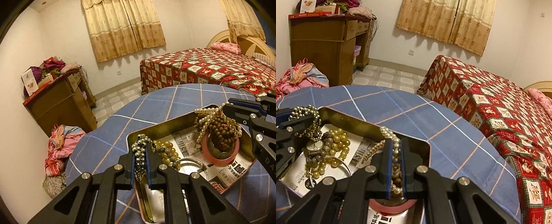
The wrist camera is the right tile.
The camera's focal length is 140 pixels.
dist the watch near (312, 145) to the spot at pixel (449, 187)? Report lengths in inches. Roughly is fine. 8 in
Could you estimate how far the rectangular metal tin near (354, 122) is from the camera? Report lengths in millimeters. 212 mm
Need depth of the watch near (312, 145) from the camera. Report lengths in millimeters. 160 mm
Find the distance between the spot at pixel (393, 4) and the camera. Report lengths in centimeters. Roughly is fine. 156 cm
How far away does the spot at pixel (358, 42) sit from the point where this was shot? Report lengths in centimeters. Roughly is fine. 151 cm
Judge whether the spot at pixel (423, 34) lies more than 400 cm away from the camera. No
